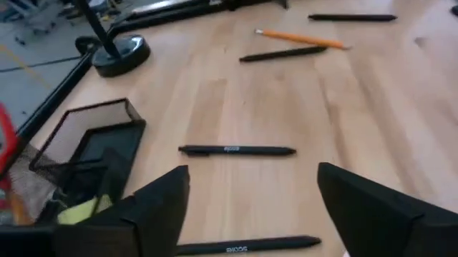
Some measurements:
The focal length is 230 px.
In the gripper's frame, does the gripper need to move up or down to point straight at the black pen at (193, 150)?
Down.
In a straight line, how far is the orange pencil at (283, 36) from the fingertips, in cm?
38.1 cm.
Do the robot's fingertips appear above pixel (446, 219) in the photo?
Yes.
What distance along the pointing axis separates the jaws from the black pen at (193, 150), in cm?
17.0 cm.
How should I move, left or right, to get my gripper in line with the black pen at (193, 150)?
Left.
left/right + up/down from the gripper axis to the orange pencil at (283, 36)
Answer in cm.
8.6 cm to the right / 7.5 cm up.
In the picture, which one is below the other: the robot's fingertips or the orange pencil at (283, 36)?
The robot's fingertips.
